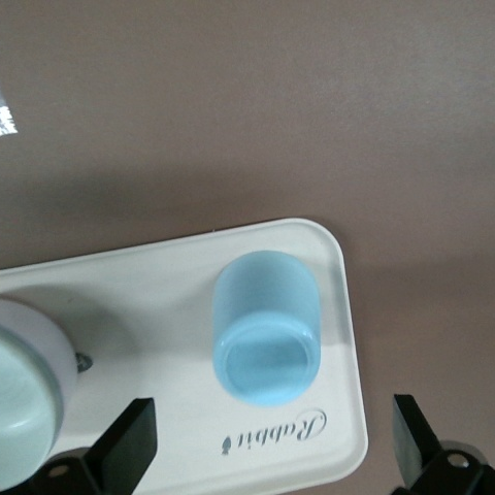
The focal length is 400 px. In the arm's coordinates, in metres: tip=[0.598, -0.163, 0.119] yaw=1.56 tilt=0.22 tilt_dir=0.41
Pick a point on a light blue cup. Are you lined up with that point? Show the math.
Light blue cup: at (267, 304)
Where the gripper would land: (273, 355)
Offset right in the picture: about -0.001 m
Offset up in the picture: about 0.022 m
Picture right, in the arm's axes = (cos(yaw), sin(yaw)) = (cos(1.56), sin(1.56)) = (0.011, 1.000)
Picture up, in the arm's axes = (-sin(yaw), cos(yaw)) = (-1.000, 0.011)
Move = offset right * picture right + offset up * picture up = -0.001 * (0.011, 1.000) + 0.022 * (-1.000, 0.011) = (-0.022, -0.001) m
Target = tip + move = (0.598, -0.163) + (-0.022, -0.001) = (0.576, -0.164) m
Distance to move = sqrt((-0.022)^2 + (-0.001)^2) = 0.022 m
Lined up (within 0.02 m)? 0.022 >= 0.02, so no
